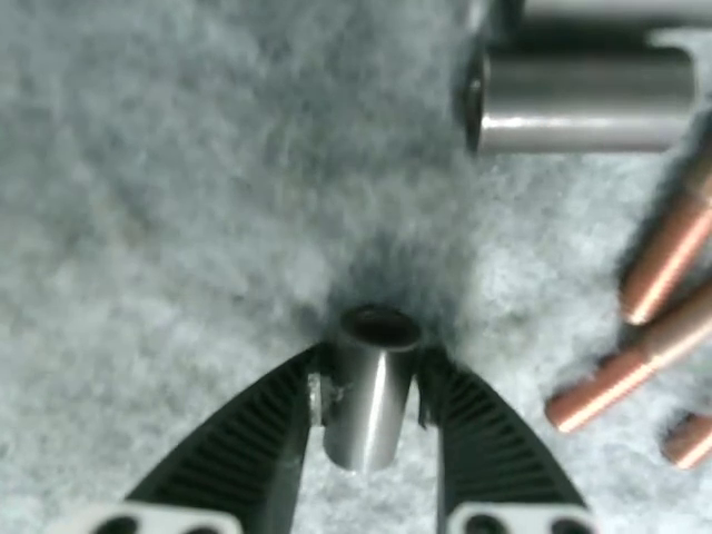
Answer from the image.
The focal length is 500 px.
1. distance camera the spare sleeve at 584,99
78mm.
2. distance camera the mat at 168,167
97mm.
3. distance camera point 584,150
85mm.
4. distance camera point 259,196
99mm.
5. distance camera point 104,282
107mm.
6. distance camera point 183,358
115mm.
